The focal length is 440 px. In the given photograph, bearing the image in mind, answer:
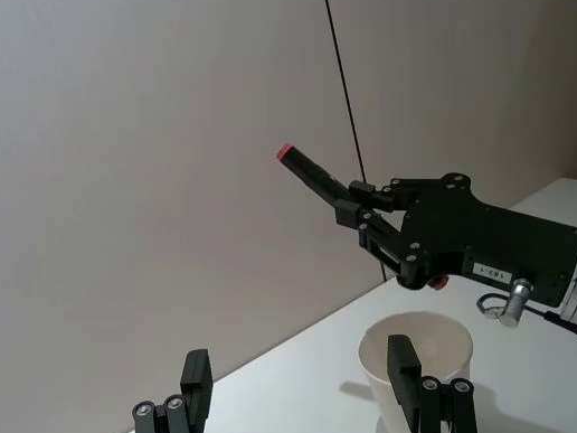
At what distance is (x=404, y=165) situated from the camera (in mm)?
611

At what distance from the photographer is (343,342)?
54.0 centimetres

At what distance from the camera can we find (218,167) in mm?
482

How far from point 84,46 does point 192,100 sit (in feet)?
0.363

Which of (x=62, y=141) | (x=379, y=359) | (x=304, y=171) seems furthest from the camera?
(x=62, y=141)

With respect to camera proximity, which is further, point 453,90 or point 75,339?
point 453,90

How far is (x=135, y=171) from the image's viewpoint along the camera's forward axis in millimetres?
441

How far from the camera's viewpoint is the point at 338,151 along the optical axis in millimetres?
553

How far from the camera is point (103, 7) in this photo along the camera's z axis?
39.3 centimetres

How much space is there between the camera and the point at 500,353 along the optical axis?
0.467 m

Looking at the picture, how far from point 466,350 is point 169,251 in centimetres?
30.7

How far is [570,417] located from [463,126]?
1.325 feet

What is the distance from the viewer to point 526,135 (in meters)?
0.725

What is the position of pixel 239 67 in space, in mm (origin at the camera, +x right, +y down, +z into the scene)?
(-52, -159, 468)

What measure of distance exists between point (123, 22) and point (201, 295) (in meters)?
0.296

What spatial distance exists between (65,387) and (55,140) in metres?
0.255

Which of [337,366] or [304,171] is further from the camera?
[337,366]

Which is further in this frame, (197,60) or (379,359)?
(197,60)

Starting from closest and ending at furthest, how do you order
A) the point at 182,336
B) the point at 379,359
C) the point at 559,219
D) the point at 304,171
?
1. the point at 304,171
2. the point at 379,359
3. the point at 182,336
4. the point at 559,219

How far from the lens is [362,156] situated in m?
0.573

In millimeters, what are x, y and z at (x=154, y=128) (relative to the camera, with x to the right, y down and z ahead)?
(-135, -89, 440)

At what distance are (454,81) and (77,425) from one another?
2.099ft

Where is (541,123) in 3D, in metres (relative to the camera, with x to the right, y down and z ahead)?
(0.424, -0.156, 0.739)
